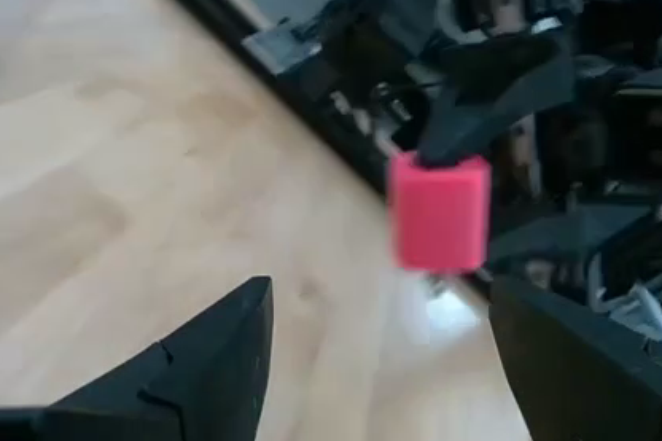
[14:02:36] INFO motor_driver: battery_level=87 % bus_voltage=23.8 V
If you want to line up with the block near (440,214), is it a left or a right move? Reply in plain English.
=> Confirmed: right.
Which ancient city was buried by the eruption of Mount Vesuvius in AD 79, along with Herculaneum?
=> Pompeii
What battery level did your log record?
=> 87 %
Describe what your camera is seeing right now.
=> A bright pink block-like object is in view above a pale wooden surface, with dark jaws at the lower edges and a jumble of dark equipment at the upper right.
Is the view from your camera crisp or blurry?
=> Somewhat blurry
